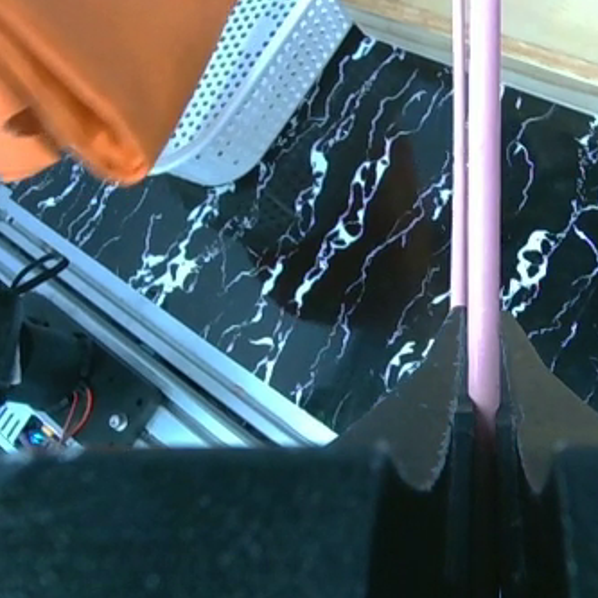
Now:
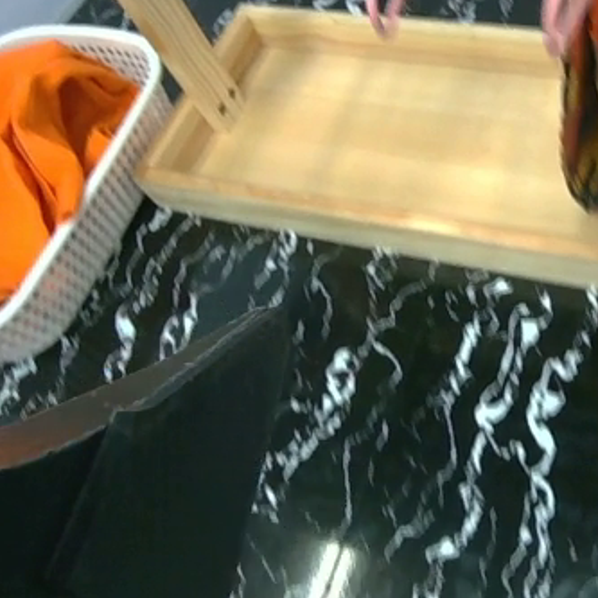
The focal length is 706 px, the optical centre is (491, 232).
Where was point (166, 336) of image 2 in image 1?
[356, 178]
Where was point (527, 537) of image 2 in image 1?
out of view
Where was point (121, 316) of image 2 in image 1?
[316, 149]
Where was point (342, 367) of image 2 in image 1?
[536, 248]
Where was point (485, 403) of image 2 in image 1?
out of view
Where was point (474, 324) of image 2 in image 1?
out of view
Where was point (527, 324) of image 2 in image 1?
out of view
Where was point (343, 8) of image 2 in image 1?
out of view
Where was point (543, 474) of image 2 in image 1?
out of view
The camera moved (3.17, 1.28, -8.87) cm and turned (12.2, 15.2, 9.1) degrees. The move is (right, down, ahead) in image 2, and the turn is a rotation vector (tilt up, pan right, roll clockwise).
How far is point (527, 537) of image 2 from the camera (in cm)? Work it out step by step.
In image 1: out of view, so can't triangulate
Depth by eye ≈ 49.7 cm
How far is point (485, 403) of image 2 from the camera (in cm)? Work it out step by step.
In image 1: out of view, so can't triangulate
Depth by eye ≈ 55.2 cm
